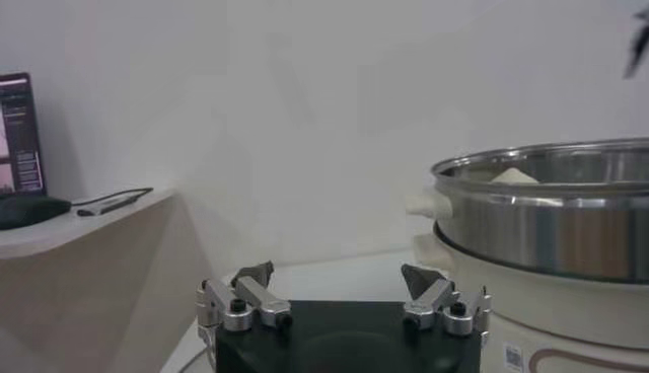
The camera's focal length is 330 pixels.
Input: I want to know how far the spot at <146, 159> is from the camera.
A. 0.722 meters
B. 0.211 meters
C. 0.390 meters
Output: A. 0.722 meters
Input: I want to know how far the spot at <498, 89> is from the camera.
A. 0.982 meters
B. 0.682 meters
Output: B. 0.682 meters
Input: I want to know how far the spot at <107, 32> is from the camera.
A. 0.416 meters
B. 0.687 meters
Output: B. 0.687 meters
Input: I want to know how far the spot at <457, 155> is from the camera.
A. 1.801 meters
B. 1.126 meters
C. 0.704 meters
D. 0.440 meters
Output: C. 0.704 meters
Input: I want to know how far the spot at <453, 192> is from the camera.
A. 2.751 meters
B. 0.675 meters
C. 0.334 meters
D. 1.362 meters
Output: C. 0.334 meters
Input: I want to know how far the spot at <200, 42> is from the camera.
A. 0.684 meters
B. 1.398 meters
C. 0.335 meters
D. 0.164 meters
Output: A. 0.684 meters
